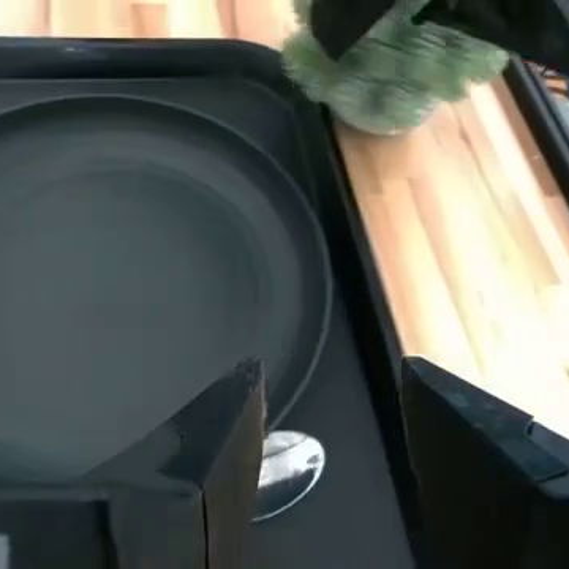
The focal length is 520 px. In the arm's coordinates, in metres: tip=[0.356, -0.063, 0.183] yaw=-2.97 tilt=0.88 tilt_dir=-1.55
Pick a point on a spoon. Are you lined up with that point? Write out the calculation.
Spoon: at (291, 467)
Where the gripper would land if it went straight down: (249, 491)
Offset right in the picture ≈ 0.019 m
Offset up in the picture ≈ 0.011 m
Picture right, in the arm's axes = (cos(yaw), sin(yaw)) = (cos(-2.97), sin(-2.97)) = (-0.985, -0.171)
Picture up, in the arm's axes = (-sin(yaw), cos(yaw)) = (0.171, -0.985)
Move = offset right · picture right + offset up · picture up = 0.019 · (-0.985, -0.171) + 0.011 · (0.171, -0.985) = (-0.017, -0.014) m
New position = tip + move = (0.356, -0.063) + (-0.017, -0.014) = (0.339, -0.077) m
Distance to move = √((-0.017)² + (-0.014)²) = 0.022 m
Lined up (within 0.02 m)? 0.022 ≥ 0.02, so no
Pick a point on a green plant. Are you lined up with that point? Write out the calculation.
Green plant: at (411, 65)
Where the gripper would land if it went straight down: (249, 491)
Offset right in the picture ≈ 0.069 m
Offset up in the picture ≈ 0.202 m
Picture right, in the arm's axes = (cos(yaw), sin(yaw)) = (cos(-2.97), sin(-2.97)) = (-0.985, -0.171)
Picture up, in the arm's axes = (-sin(yaw), cos(yaw)) = (0.171, -0.985)
Move = offset right · picture right + offset up · picture up = 0.069 · (-0.985, -0.171) + 0.202 · (0.171, -0.985) = (-0.033, -0.211) m
New position = tip + move = (0.356, -0.063) + (-0.033, -0.211) = (0.323, -0.274) m
Distance to move = √((-0.033)² + (-0.211)²) = 0.214 m
Lined up (within 0.02 m)? 0.214 ≥ 0.02, so no
